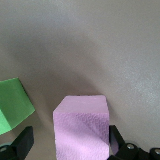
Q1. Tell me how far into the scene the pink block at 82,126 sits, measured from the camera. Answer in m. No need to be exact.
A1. 0.13 m

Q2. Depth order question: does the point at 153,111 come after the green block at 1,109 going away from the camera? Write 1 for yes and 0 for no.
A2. 1

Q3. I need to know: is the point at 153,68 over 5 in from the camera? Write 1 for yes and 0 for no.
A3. 1

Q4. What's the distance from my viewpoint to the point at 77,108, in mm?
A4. 142 mm

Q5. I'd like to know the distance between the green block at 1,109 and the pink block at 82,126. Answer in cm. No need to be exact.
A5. 10 cm

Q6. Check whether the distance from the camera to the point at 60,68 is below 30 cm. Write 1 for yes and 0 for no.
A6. 1

